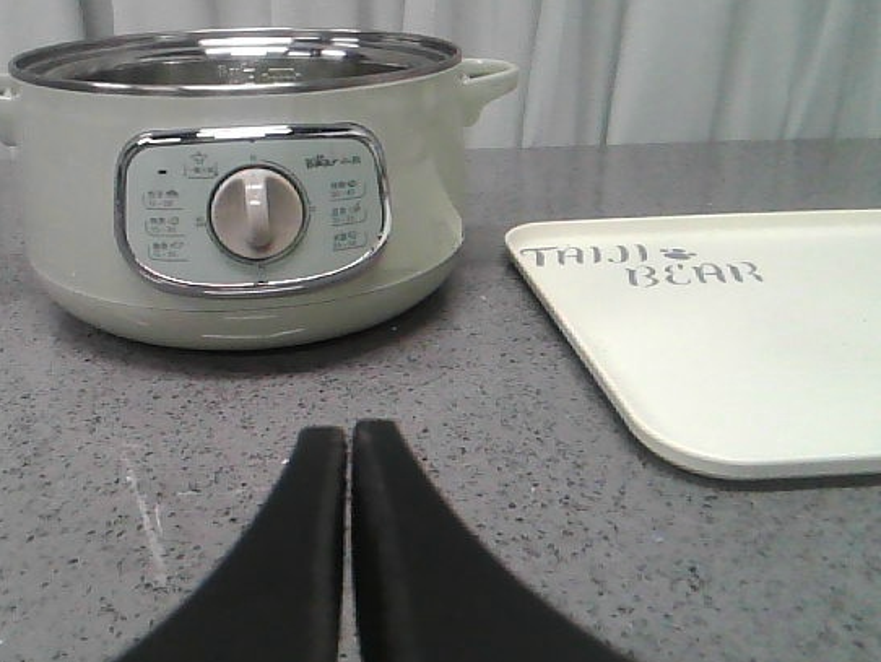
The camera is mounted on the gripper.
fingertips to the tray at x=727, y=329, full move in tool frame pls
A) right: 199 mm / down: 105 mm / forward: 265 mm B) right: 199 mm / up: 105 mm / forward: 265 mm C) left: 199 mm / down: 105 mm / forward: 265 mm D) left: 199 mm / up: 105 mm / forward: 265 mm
A)
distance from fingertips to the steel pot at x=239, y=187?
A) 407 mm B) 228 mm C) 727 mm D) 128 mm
B)
